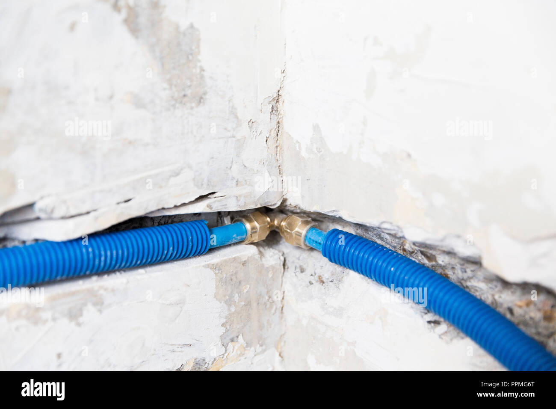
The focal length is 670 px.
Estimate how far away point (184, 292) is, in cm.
48.6
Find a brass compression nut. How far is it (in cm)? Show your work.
Position in the image: (255, 226)
Opposite edges: (241, 216), (267, 235)
Apparent span = sqrt((267 - 241)^2 + (235 - 216)^2) = 32 px
Physical span ≈ 2.5 cm
Depth = focal length * physical span / apparent span = 670 * 2.5 / 32 = 52.3 cm
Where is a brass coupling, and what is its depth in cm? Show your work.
Position in the image: (278, 223)
Opposite edges: (233, 221), (316, 226)
Apparent span = sqrt((316 - 233)^2 + (226 - 221)^2) = 83 px
Physical span ≈ 6.5 cm
Depth = focal length * physical span / apparent span = 670 * 6.5 / 83 = 52.5 cm
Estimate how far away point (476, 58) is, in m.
0.411
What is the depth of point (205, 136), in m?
0.480
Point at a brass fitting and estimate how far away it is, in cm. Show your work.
Position in the image: (294, 229)
Opposite edges: (274, 222), (306, 233)
Apparent span = sqrt((306 - 274)^2 + (233 - 222)^2) = 34 px
Physical span ≈ 2.7 cm
Depth = focal length * physical span / apparent span = 670 * 2.7 / 34 = 53.2 cm
